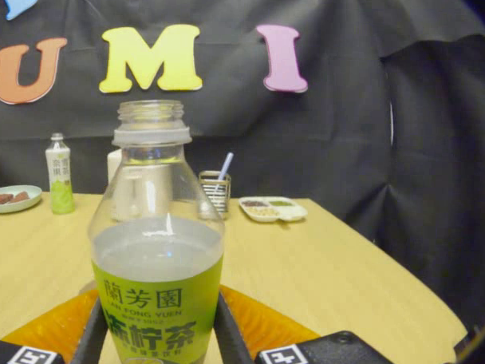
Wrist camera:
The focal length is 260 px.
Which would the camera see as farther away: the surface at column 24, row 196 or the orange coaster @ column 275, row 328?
the surface at column 24, row 196
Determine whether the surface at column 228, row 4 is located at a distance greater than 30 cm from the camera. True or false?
true
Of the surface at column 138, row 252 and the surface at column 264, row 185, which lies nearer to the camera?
the surface at column 138, row 252
